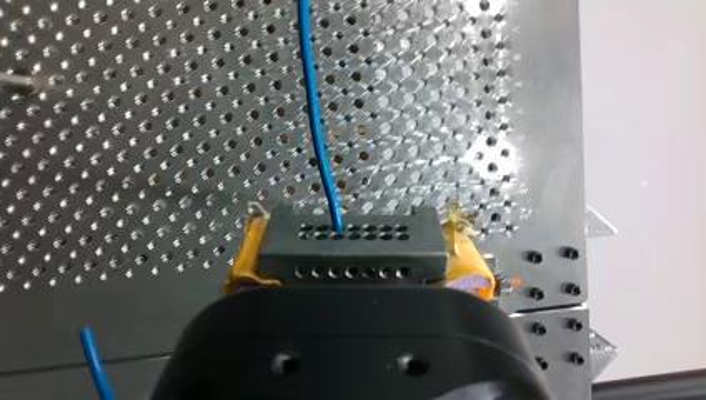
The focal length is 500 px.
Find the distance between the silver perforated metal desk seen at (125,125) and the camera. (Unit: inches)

14.8 inches.

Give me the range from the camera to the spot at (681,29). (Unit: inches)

15.6 inches.

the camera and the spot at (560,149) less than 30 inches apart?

Yep.

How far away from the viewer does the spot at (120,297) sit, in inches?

15.6 inches.

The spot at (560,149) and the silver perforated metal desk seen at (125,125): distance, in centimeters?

33.4 centimeters.

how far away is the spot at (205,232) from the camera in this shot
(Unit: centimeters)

39.0 centimeters.

